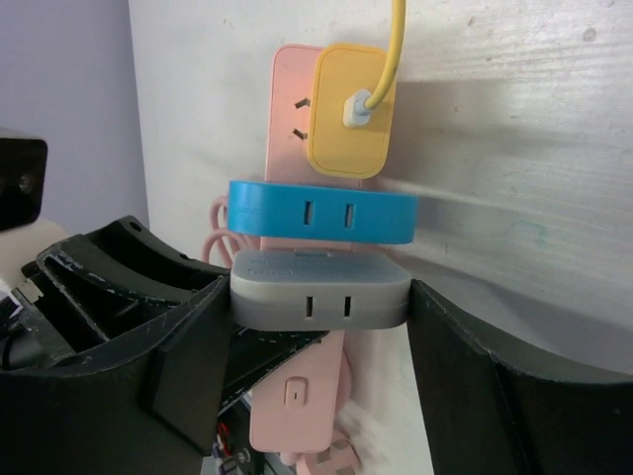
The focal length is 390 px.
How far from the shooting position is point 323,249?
165 millimetres

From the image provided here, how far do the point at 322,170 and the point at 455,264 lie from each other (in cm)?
7.0

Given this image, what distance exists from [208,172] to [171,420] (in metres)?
0.308

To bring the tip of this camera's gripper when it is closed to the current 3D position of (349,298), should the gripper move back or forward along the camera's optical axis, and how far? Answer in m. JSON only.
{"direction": "back", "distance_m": 0.021}

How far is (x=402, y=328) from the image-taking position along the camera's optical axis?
0.196 m

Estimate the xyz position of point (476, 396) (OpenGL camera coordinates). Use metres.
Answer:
(0.030, -0.031, -0.078)

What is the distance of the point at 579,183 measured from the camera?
124 millimetres

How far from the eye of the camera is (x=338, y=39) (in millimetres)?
199

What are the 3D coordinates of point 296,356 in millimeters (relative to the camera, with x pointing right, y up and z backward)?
(-14, -54, -187)

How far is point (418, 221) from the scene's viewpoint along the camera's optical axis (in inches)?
6.98

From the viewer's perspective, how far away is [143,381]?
74 mm

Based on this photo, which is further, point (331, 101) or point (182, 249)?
point (182, 249)

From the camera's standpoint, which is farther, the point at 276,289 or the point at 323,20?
the point at 323,20

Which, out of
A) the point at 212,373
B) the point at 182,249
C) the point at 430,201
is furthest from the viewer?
the point at 182,249

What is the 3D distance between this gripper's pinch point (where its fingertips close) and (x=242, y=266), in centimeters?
3.1

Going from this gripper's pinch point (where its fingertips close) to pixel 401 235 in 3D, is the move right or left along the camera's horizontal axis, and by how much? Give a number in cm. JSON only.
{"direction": "right", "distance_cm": 2.8}

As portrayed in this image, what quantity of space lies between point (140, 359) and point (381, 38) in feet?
0.548

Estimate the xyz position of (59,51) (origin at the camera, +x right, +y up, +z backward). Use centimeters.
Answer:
(-33.8, 24.5, -49.1)

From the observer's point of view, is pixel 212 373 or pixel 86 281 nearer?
pixel 212 373

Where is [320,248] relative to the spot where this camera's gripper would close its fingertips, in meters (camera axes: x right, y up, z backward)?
(0.000, 0.016, -0.017)

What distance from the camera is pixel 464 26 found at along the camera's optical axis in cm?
14.5

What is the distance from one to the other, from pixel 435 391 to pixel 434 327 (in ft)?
0.058

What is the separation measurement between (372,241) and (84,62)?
1.822 feet

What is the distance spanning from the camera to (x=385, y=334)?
0.681 feet

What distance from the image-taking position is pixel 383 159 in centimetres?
14.6

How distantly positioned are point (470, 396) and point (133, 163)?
608 millimetres

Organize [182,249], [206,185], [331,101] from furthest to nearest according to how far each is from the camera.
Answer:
[182,249] > [206,185] > [331,101]
